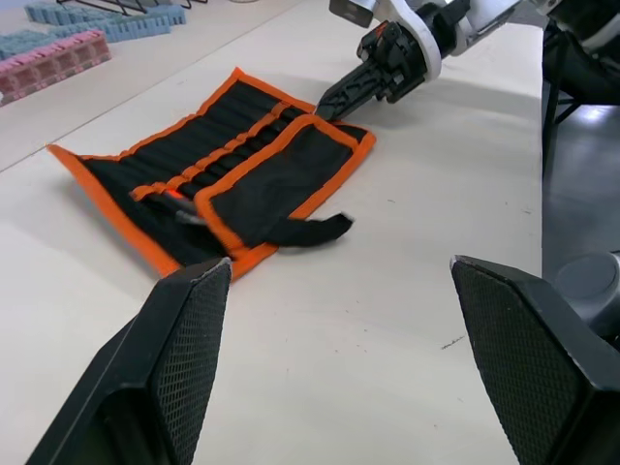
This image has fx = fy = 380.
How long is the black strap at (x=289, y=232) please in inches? 2.0 inches
